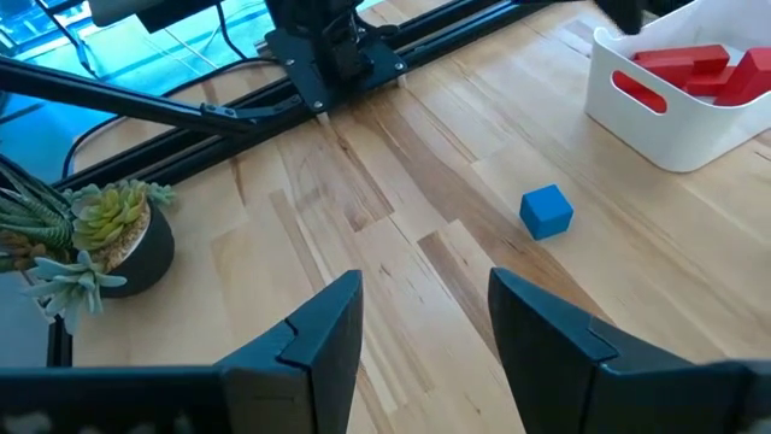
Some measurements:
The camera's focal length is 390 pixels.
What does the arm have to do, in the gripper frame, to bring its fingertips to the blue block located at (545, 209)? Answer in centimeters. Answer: 11.4 cm to the right; 4.8 cm down; 20.2 cm forward.
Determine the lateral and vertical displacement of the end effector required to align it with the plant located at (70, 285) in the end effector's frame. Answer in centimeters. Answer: 25.1 cm to the left; 9.2 cm down.
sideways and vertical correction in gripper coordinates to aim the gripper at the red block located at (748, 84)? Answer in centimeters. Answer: 29.1 cm to the right; 4.7 cm up.
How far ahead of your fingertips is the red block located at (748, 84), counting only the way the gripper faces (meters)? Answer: 0.250 m.
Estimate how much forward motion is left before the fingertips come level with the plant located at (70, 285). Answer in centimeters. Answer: 15.6 cm.
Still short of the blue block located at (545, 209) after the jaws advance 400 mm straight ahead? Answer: No.
